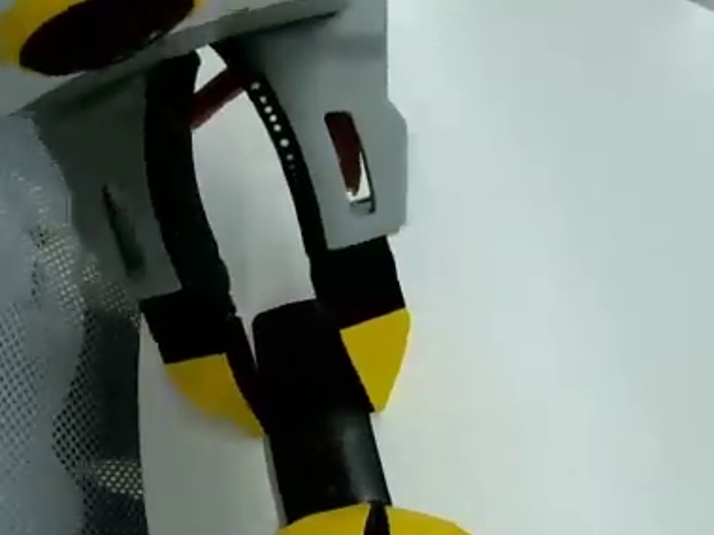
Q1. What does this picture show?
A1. A gripper with grey, black and yellow fingers is around a black object with a yellow part, above a plain white surface, with grey mesh material on the left.

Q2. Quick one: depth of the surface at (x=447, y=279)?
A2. 17.7 centimeters.

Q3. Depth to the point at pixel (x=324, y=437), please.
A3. 13.9 centimeters.

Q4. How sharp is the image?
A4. Somewhat soft and blurry.

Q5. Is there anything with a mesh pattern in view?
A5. Yes, there is mesh material along the left side.

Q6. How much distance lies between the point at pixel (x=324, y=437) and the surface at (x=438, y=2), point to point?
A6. 41.3 centimeters.

